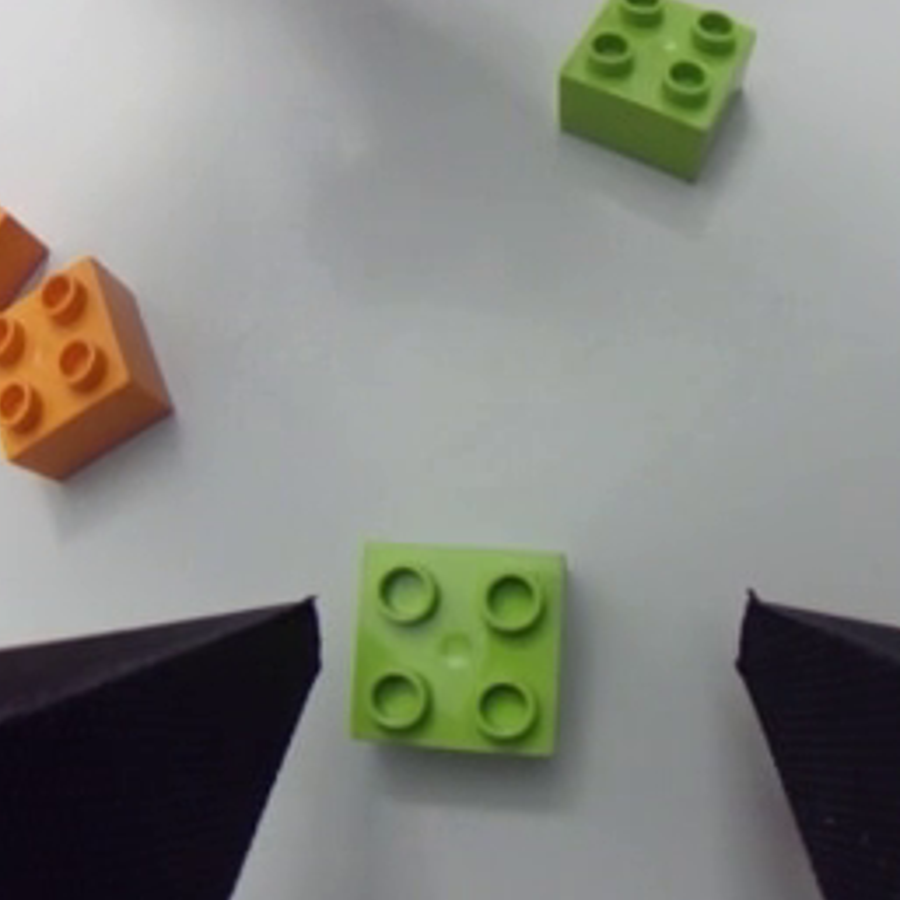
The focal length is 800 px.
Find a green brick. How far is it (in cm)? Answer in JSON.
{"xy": [464, 611], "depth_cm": 11.6}
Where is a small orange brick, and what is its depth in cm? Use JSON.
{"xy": [75, 379], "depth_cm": 12.7}
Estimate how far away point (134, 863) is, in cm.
6.5
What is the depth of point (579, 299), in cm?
15.1
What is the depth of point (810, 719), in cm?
9.1
